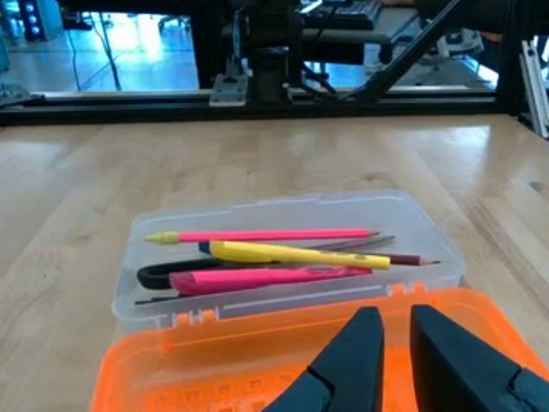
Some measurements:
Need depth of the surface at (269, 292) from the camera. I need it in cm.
about 33cm
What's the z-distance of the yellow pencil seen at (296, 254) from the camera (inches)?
about 14in
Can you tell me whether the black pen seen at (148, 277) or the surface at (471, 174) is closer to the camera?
the black pen seen at (148, 277)
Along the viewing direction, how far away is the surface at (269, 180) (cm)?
about 54cm
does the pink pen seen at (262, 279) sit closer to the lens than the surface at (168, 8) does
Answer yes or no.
yes
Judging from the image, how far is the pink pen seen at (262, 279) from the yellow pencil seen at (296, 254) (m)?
about 0.04m
